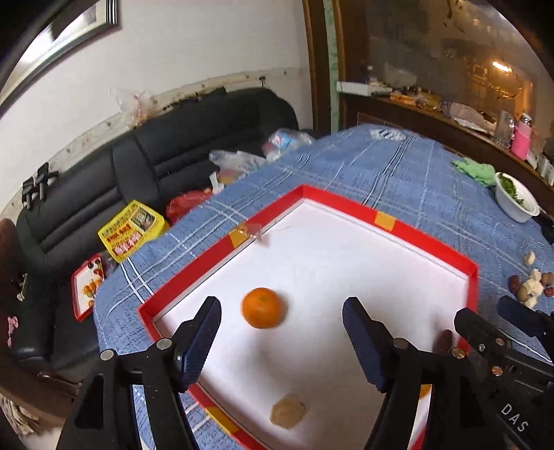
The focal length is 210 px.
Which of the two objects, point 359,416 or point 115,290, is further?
point 115,290

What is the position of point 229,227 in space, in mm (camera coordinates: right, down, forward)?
(-62, -24, 266)

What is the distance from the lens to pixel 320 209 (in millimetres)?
285

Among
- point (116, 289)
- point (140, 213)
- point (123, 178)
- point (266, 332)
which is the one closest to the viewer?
point (266, 332)

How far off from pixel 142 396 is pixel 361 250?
0.883ft

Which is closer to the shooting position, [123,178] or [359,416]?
[359,416]

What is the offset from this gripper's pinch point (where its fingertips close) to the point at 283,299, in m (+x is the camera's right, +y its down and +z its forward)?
(0.005, 0.015, 0.063)

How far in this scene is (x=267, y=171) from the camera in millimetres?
370

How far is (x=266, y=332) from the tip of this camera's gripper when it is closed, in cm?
5.7

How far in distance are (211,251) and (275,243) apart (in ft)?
0.244

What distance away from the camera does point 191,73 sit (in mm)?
843

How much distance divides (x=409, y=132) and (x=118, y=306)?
803 millimetres

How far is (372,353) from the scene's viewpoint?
0.229 feet

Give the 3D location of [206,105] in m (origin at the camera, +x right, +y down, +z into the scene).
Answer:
(-0.369, -0.730, 0.886)

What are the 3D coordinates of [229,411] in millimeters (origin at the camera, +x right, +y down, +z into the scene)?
(-37, 127, 124)

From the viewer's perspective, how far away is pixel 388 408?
1.65 inches

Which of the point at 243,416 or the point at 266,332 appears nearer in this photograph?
the point at 243,416

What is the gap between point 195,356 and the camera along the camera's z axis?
73 mm

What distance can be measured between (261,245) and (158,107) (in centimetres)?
117.5

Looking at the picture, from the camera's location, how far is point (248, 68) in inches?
38.92

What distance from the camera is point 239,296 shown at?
0.199 meters

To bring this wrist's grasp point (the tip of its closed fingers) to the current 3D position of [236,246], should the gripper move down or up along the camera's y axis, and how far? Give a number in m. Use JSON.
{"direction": "up", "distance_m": 0.034}

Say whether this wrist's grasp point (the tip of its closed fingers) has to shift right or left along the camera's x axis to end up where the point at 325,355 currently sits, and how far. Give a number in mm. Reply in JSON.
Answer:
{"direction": "right", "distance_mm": 38}

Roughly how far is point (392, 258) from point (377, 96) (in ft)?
3.120

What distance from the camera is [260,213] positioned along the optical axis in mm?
246

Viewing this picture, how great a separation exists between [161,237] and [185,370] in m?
0.237

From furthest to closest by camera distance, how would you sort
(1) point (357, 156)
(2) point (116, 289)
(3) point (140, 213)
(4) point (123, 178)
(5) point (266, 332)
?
1. (4) point (123, 178)
2. (3) point (140, 213)
3. (1) point (357, 156)
4. (2) point (116, 289)
5. (5) point (266, 332)
